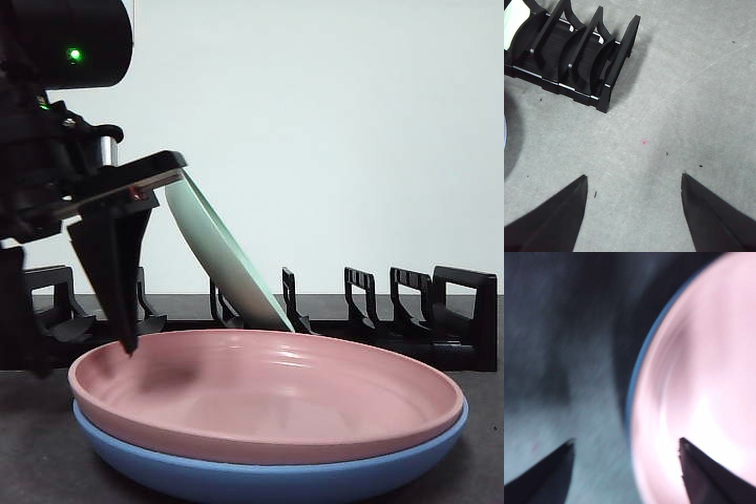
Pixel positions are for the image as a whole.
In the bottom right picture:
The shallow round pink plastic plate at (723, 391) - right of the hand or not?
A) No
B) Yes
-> B
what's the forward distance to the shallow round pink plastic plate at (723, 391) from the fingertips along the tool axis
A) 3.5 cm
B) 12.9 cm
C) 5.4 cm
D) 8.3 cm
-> C
